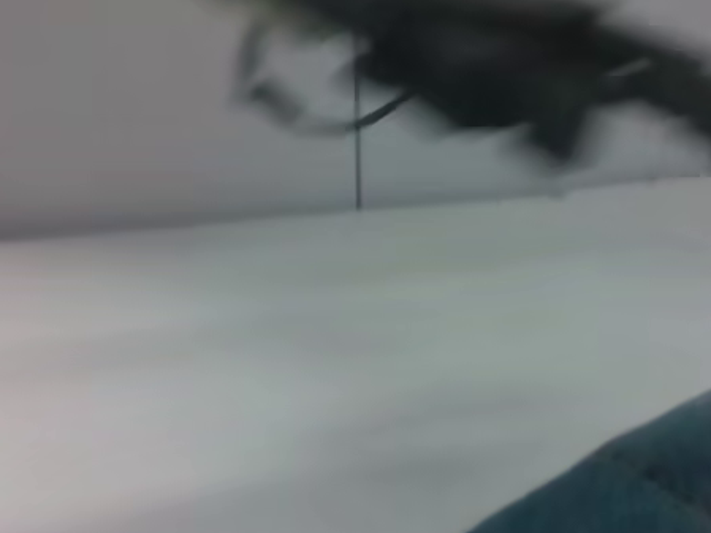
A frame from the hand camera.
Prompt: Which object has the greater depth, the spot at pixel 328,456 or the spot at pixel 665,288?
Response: spot at pixel 665,288

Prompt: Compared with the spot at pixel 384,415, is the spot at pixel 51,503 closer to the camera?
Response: Yep.

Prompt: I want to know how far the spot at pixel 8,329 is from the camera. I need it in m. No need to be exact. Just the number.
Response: 0.64

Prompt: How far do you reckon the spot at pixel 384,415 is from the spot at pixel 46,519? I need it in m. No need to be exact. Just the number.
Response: 0.18

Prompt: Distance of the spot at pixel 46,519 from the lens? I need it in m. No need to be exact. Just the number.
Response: 0.43

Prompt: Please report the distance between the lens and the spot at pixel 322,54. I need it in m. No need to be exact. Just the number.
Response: 0.83

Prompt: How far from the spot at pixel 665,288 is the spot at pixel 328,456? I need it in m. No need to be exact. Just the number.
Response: 0.32

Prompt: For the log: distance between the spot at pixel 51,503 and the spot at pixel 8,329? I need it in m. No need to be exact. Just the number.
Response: 0.22

